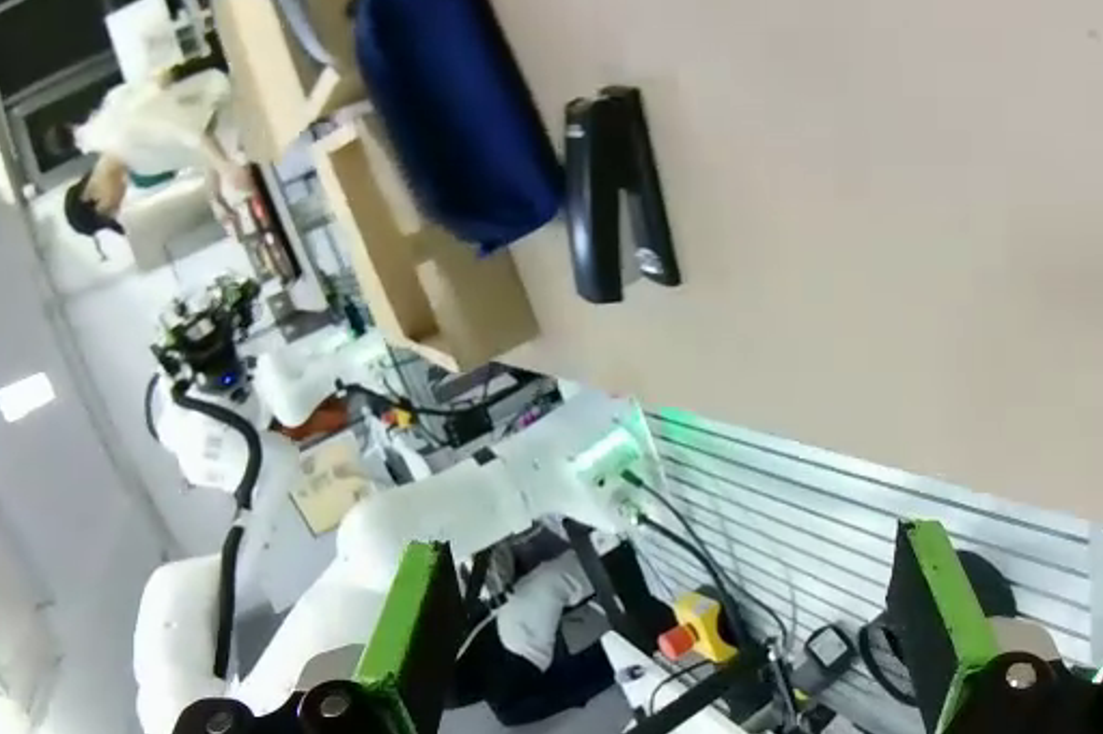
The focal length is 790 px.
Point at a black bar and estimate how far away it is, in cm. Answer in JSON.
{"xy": [619, 224], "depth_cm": 42.6}
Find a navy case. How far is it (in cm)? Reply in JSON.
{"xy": [442, 102], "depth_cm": 50.2}
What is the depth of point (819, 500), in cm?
70.0
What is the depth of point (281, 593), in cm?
514.1
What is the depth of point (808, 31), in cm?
28.7
